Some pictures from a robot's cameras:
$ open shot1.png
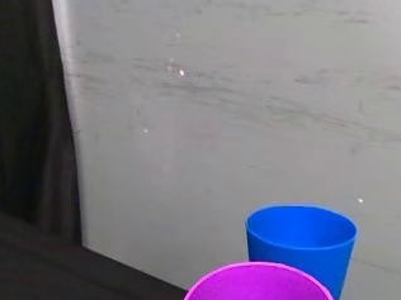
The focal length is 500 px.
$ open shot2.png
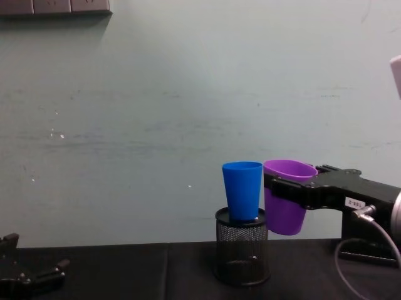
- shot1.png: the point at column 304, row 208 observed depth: 31.0 centimetres
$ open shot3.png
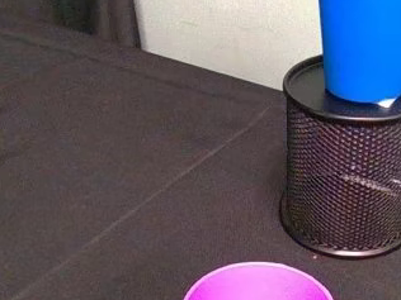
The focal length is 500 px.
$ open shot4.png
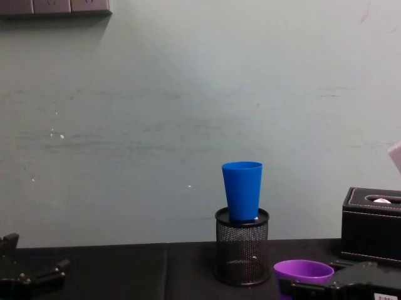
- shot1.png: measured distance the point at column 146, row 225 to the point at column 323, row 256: 74.0 centimetres
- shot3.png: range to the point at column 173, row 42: 100.7 centimetres
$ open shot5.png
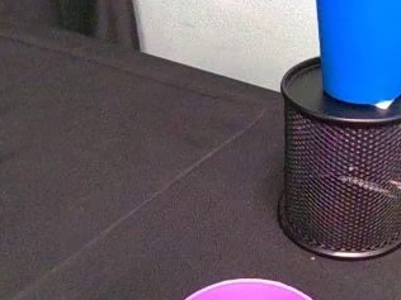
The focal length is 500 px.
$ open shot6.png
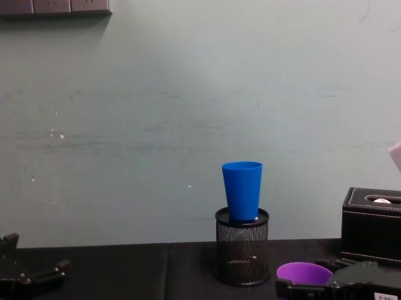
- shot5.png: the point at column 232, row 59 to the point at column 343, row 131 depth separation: 65.9 centimetres
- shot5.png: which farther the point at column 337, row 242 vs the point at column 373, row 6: the point at column 337, row 242
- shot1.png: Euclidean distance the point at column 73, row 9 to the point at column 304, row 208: 77.5 centimetres
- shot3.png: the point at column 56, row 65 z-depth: 59.7 centimetres
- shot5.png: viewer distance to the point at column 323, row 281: 28.4 centimetres
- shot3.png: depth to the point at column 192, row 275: 29.6 centimetres
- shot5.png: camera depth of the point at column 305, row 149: 27.3 centimetres
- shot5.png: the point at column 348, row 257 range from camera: 29.3 centimetres
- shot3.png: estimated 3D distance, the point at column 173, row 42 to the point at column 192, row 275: 76.9 centimetres
